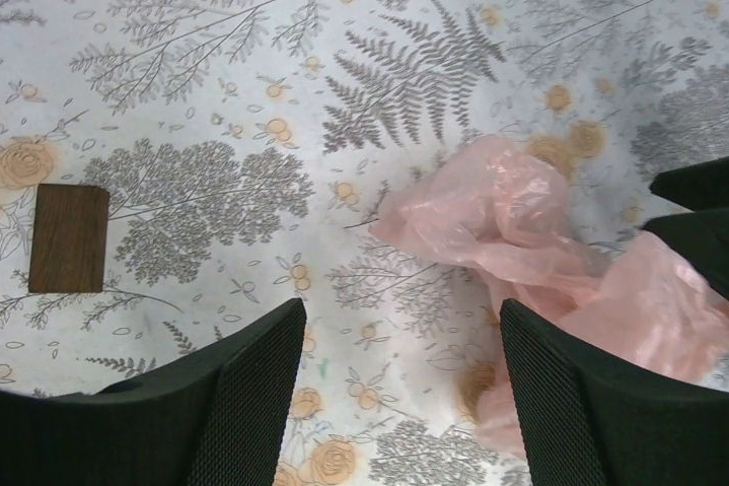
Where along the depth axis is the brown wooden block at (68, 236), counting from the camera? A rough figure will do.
Roughly 23 centimetres.
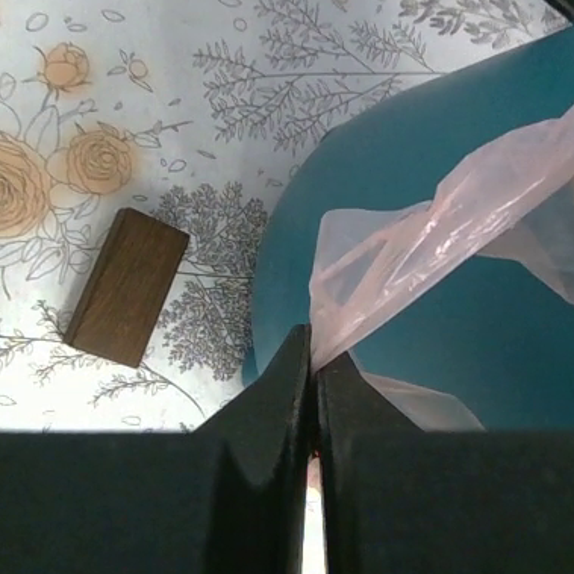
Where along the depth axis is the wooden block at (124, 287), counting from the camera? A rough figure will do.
Roughly 26 centimetres.
